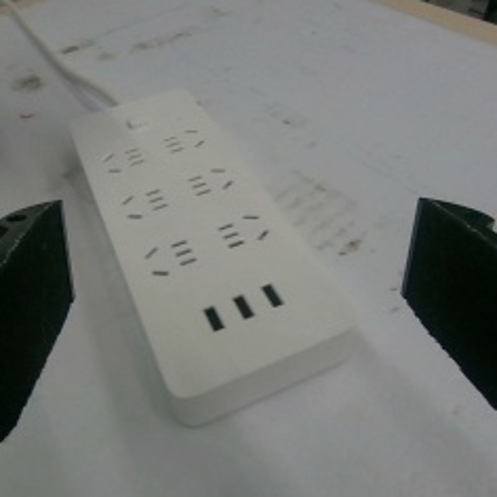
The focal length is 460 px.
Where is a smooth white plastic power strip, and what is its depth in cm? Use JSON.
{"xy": [243, 308], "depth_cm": 19.8}
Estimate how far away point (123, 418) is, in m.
0.202
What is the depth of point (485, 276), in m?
0.085
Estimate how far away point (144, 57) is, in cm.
42.3
